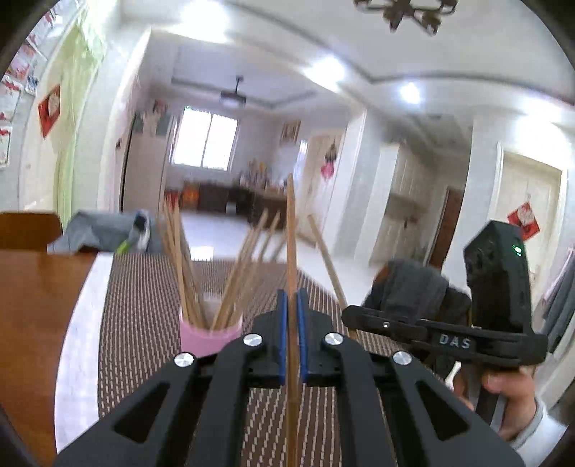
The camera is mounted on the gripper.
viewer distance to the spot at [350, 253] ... 11.5 ft
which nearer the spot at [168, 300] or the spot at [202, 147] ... the spot at [168, 300]
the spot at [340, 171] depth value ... 10.4 ft
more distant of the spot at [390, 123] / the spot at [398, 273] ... the spot at [390, 123]
